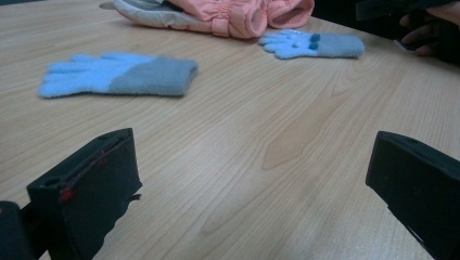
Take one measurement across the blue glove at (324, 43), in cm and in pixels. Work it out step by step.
Real size ≈ 13.6 cm
Endpoints: (259, 43), (362, 43)
Apparent size = 362 - 259 = 103 px
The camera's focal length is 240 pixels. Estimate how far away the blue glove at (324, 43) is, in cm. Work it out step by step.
Depth = focal length × real size / apparent size = 240 × 13.6 / 103 = 31.7 cm
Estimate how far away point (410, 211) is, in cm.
7.2
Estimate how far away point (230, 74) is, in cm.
25.5
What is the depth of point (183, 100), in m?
0.21
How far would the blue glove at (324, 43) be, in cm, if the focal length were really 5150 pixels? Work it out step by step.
Depth = focal length × real size / apparent size = 5150 × 13.6 / 103 = 680.0 cm
